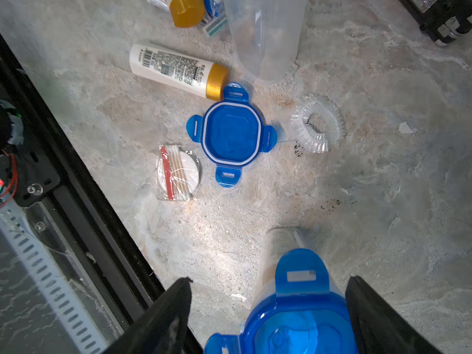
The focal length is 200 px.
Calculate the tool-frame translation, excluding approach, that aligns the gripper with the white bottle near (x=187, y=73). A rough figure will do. It's 4 inches to the left and 3 inches up in the gripper's frame.
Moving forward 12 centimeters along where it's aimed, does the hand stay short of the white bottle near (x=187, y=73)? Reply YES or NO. YES
